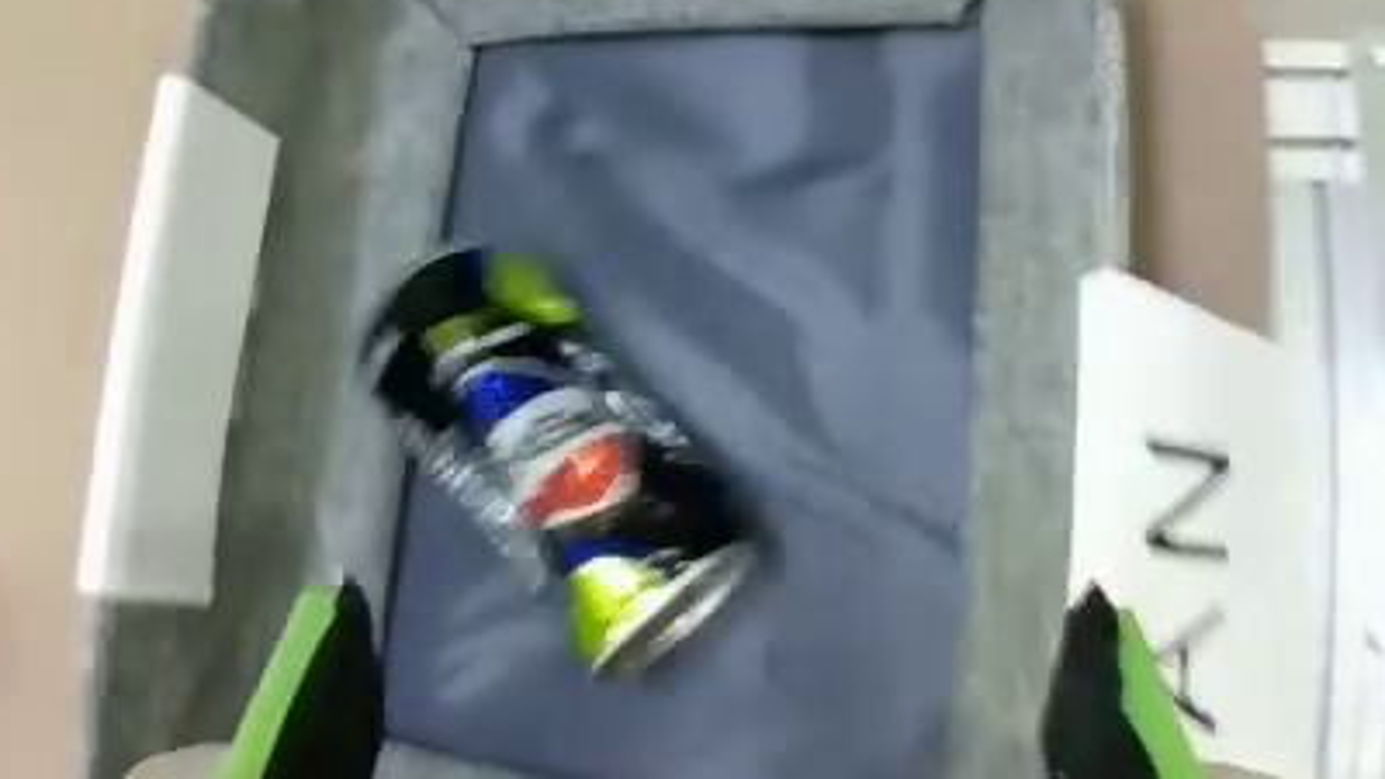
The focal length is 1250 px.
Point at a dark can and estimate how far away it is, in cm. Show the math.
Location: (569, 465)
Edge pixels: (412, 278), (699, 625)
Span in pixels = √((699 − 412)² + (625 − 278)²) = 450 px
Actual span ≈ 11.4 cm
Depth = focal length × actual span / span in pixels = 1250 × 11.4 / 450 = 31.7 cm
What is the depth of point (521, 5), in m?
0.371
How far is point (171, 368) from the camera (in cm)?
29.2
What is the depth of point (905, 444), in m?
0.314
